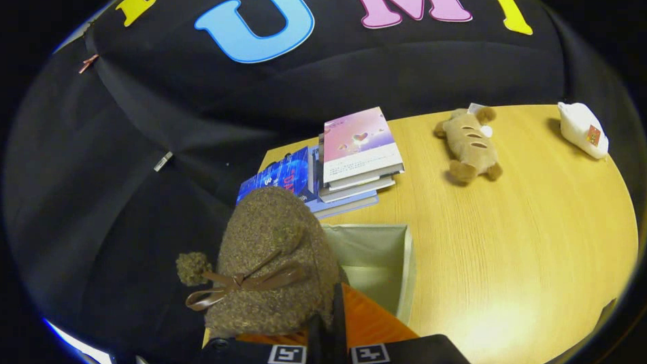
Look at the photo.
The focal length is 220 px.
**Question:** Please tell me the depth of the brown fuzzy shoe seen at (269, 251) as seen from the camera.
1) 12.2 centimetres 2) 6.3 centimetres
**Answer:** 1) 12.2 centimetres

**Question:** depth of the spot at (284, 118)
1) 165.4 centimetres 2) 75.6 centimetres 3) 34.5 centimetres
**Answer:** 2) 75.6 centimetres

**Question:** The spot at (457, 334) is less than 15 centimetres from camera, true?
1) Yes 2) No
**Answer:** 2) No

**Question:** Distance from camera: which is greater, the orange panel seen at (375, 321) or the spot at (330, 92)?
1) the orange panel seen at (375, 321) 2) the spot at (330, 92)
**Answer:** 2) the spot at (330, 92)

